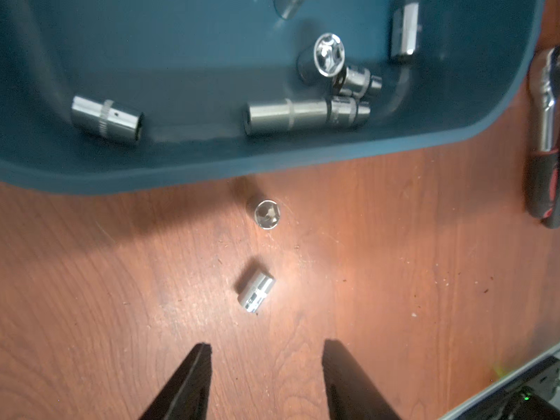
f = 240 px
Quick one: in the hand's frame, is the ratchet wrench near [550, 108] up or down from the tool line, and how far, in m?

0.071 m up

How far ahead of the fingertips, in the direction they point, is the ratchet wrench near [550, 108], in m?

0.175 m

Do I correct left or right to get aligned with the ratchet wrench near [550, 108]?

right

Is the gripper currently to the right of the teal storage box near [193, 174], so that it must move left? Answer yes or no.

yes

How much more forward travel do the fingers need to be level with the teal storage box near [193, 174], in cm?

1.4 cm

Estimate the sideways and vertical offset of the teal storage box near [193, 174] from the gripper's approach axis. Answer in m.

0.026 m to the left, 0.063 m up

